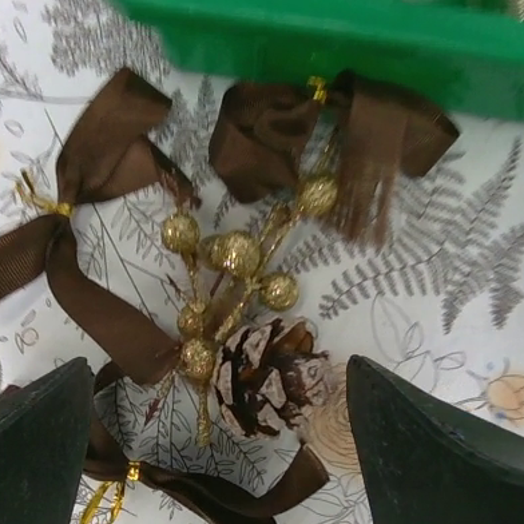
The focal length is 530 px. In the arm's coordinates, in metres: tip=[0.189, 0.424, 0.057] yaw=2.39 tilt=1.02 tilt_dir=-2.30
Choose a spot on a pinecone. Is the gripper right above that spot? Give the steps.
Pinecone: pixel (258, 373)
Going straight down, the gripper lands at: (220, 374)
Gap right in the picture ≈ 0.012 m
Gap up in the picture ≈ 0.000 m
Picture right, in the arm's axes = (cos(yaw), sin(yaw)) = (cos(2.39), sin(2.39)) = (-0.731, 0.683)
Picture up, in the arm's axes = (-sin(yaw), cos(yaw)) = (-0.683, -0.731)
Move = gap right · picture right + gap up · picture up = 0.012 · (-0.731, 0.683) + 0.000 · (-0.683, -0.731) = (-0.009, 0.008) m
New position = tip + move = (0.189, 0.424) + (-0.009, 0.008) = (0.180, 0.432) m
Distance to move = √((-0.009)² + 0.008²) = 0.012 m
Lined up (within 0.02 m)? 0.012 < 0.02, so yes
